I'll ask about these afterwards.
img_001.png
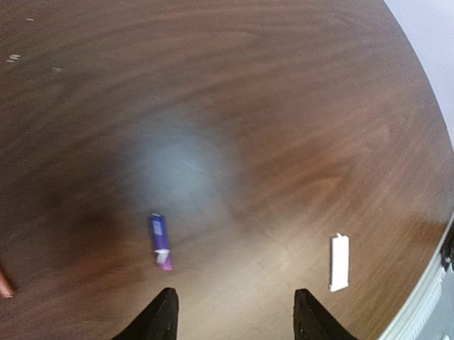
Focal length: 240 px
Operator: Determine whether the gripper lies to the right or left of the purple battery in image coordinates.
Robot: Right
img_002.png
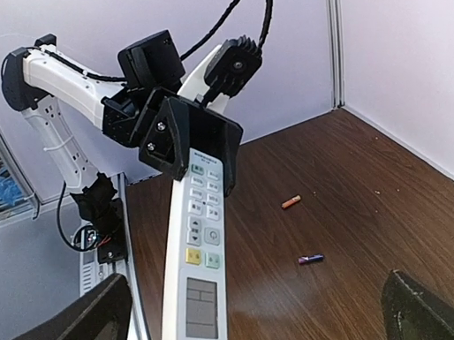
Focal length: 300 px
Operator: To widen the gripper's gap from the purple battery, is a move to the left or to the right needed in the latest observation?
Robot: Left
